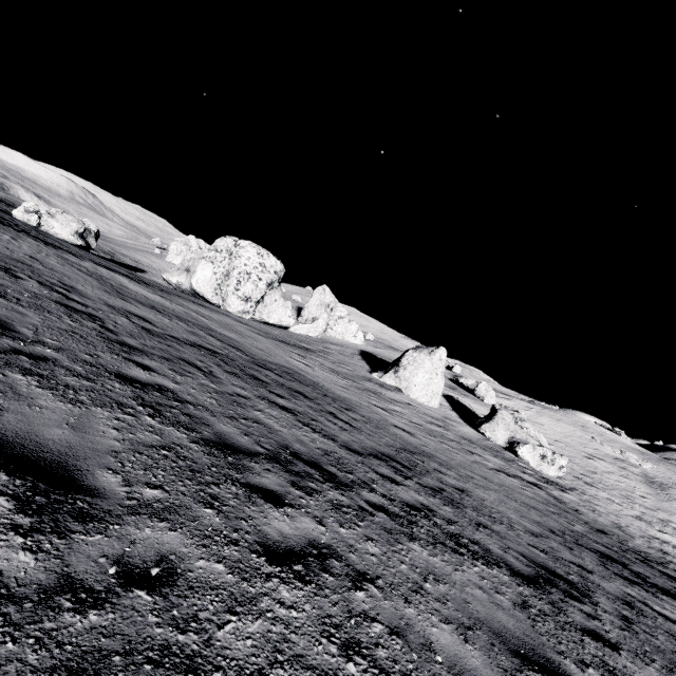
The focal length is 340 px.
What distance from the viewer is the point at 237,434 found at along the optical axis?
19.1 ft

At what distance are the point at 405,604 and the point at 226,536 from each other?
6.84 feet

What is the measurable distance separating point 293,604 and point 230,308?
1258 inches

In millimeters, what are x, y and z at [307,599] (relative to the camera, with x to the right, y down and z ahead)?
(-268, 2331, 3014)

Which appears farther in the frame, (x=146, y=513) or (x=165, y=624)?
(x=146, y=513)

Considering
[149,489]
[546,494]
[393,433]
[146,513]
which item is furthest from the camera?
[546,494]

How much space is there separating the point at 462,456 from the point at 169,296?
63.2ft

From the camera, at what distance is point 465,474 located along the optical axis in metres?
12.4

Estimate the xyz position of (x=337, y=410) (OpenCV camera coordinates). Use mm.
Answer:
(-20, 2677, 12508)

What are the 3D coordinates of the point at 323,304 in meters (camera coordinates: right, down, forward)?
(-2.29, -5.34, 54.22)

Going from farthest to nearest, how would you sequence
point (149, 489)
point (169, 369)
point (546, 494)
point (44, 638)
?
point (546, 494), point (169, 369), point (149, 489), point (44, 638)

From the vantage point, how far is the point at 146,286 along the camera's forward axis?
66.9ft

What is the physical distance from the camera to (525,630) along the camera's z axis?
4.45 m

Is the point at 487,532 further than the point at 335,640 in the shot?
Yes

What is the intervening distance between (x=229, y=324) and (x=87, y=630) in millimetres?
20645

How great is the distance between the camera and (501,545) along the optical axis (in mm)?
7234

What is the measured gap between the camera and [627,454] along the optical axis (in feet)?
122

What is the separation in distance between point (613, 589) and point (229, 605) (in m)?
10.3

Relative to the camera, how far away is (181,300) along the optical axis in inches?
877

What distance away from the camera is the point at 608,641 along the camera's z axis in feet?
17.8

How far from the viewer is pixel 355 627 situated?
9.78ft

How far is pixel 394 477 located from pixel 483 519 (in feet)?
8.64

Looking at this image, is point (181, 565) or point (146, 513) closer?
point (181, 565)
